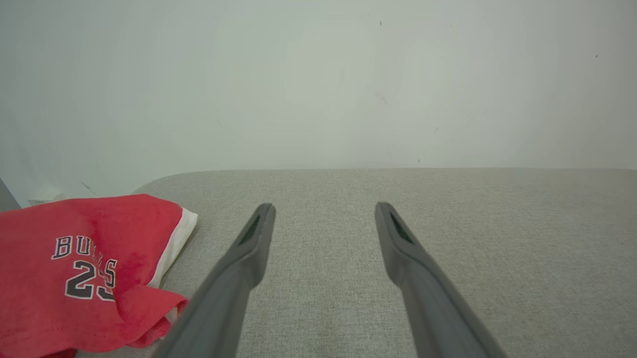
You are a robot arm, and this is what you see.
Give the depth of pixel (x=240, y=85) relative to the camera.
64.7 cm
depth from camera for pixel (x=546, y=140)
71.2 cm
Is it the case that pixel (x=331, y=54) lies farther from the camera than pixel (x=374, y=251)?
yes
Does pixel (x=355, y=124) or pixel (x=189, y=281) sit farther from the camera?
pixel (x=355, y=124)
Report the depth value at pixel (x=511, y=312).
19.9 cm
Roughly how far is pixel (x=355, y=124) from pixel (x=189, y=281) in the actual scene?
56.7 cm
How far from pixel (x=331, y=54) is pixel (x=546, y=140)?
66.8 cm
